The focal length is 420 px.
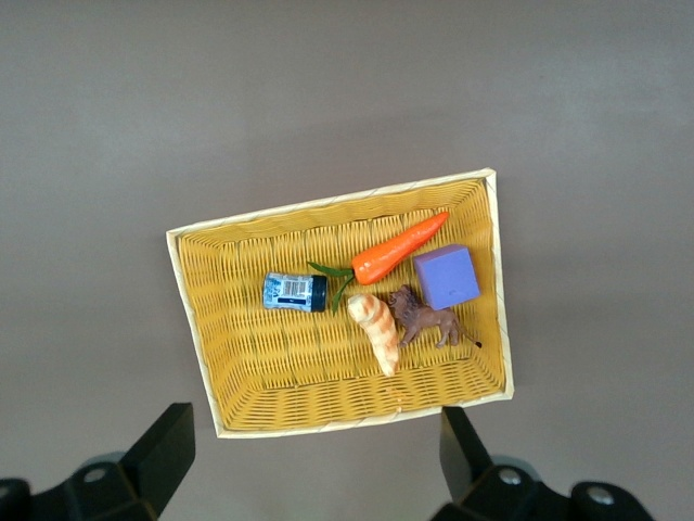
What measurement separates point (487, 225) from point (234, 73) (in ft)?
1.196

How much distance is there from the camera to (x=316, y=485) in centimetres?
61.6

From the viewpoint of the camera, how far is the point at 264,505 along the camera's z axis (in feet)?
2.039

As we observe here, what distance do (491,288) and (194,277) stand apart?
36.6 centimetres

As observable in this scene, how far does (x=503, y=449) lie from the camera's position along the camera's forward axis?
0.608 meters

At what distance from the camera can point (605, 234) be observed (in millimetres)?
560

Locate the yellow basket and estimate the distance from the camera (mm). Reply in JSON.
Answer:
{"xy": [218, 359], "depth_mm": 550}

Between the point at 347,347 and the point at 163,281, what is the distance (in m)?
0.266

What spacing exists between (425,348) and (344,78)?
0.371 meters

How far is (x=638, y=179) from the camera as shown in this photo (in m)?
0.548

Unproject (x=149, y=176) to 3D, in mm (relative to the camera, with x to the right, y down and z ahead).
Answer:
(-261, -112, 543)

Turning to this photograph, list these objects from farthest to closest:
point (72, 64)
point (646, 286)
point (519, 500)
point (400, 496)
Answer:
point (400, 496), point (646, 286), point (72, 64), point (519, 500)

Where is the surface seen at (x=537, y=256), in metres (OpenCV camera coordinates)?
(0.253, -0.007, 0.564)

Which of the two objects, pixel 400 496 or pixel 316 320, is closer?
pixel 316 320

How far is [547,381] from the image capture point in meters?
0.592

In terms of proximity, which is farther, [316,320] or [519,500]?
[316,320]

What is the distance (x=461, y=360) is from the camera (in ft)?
1.913

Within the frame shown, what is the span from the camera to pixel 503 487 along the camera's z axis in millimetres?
100
